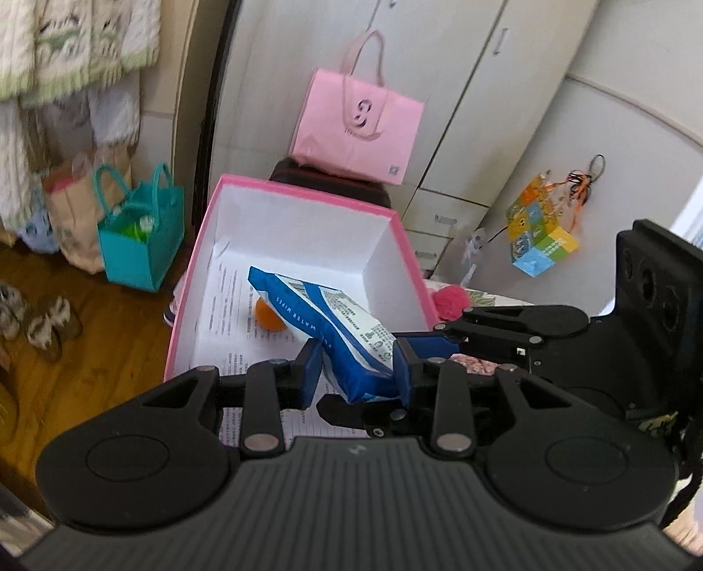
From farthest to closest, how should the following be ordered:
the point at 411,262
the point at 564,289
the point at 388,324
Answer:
1. the point at 564,289
2. the point at 388,324
3. the point at 411,262

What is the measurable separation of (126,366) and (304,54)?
106.5 cm

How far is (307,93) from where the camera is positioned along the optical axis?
0.784 metres

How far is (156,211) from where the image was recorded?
76.5cm

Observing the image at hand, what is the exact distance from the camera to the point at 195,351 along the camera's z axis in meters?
0.279

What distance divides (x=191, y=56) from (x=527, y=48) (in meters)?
1.086

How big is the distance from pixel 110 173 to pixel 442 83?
1.054m

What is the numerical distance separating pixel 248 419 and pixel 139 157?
49.27 inches

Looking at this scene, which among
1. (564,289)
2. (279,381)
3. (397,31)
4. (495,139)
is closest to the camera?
(279,381)

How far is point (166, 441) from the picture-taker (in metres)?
0.054

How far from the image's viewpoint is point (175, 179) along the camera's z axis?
1.045 metres

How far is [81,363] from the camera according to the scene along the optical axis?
737mm

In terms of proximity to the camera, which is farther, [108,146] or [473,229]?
[473,229]

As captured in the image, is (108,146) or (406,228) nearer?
(108,146)

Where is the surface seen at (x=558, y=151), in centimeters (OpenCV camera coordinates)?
(70.4, -41.5, 92.3)

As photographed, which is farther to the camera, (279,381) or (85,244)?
(85,244)

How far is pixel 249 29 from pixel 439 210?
91.6 centimetres

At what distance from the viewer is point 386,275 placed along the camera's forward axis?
37.6 cm

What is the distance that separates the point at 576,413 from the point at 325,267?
37.9cm

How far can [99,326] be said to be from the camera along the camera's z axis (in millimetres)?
853

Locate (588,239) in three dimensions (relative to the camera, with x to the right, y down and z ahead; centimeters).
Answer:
(67.1, -9.1, 76.8)

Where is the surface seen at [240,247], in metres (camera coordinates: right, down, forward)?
(-0.139, -0.029, 0.383)

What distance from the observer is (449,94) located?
890 millimetres
